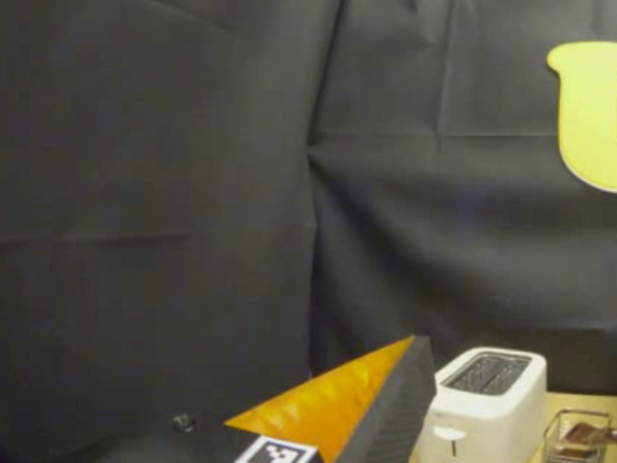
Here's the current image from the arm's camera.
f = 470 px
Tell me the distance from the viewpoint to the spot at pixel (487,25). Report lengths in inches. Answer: The spot at pixel (487,25) sits about 30.8 inches away.
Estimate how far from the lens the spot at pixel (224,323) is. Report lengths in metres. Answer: It's roughly 0.827 metres from the lens.
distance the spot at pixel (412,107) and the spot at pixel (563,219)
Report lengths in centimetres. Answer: My estimate is 38.7 centimetres.
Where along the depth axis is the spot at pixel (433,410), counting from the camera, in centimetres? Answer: Maybe 51.1 centimetres.
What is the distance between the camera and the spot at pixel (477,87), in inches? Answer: 31.0 inches from the camera.
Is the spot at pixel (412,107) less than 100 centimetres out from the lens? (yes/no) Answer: Yes
